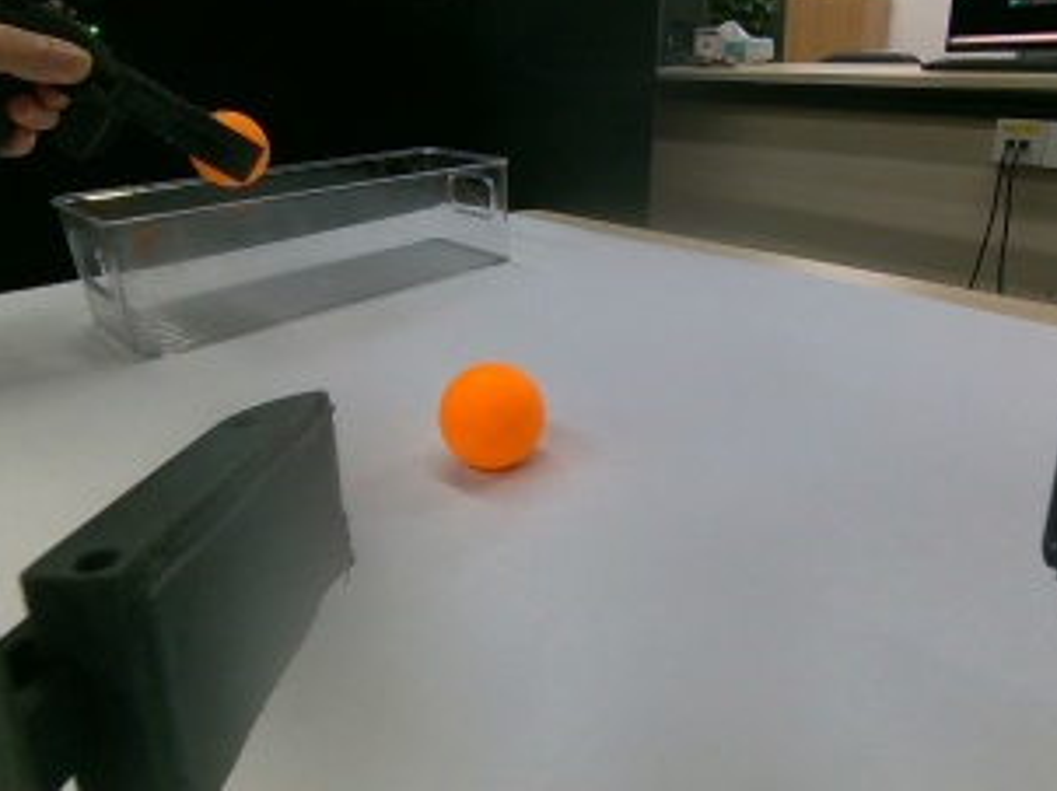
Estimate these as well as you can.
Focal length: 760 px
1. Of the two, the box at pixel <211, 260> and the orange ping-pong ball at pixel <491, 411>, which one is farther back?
The box is further.
